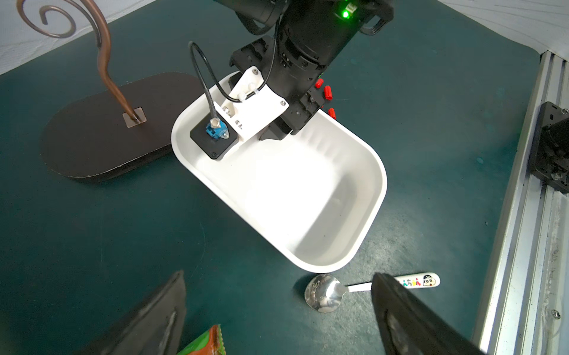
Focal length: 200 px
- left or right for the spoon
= right
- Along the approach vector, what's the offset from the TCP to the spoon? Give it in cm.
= 8
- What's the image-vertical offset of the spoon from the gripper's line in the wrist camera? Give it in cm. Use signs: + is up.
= -12
